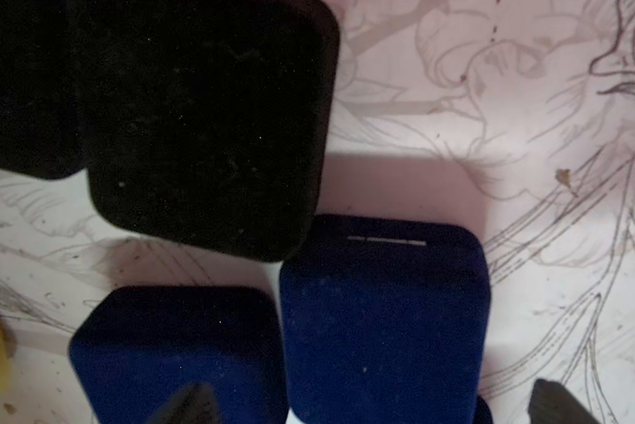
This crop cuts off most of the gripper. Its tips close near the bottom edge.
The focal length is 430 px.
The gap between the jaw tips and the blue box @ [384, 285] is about 25 mm.
